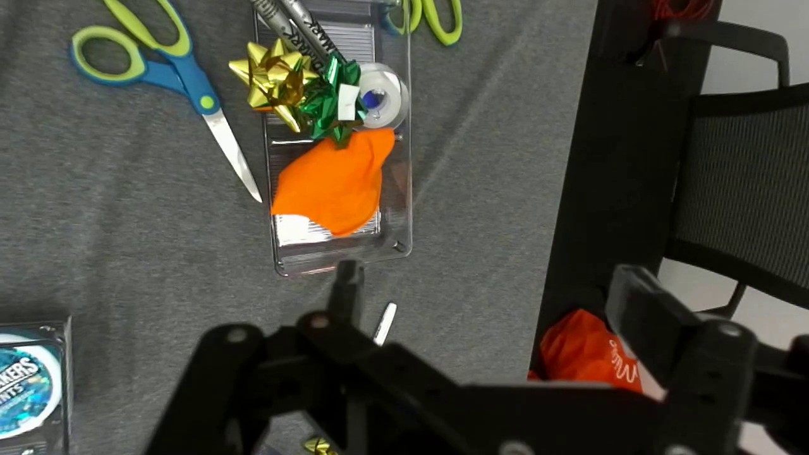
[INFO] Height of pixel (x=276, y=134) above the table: 48 mm
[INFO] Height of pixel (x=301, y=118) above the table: 83 mm
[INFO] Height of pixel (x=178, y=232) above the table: 0 mm
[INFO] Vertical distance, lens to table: 436 mm
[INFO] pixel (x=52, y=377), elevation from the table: 51 mm
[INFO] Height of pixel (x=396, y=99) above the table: 64 mm
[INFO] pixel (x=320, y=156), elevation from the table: 72 mm
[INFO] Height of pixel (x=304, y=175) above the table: 69 mm
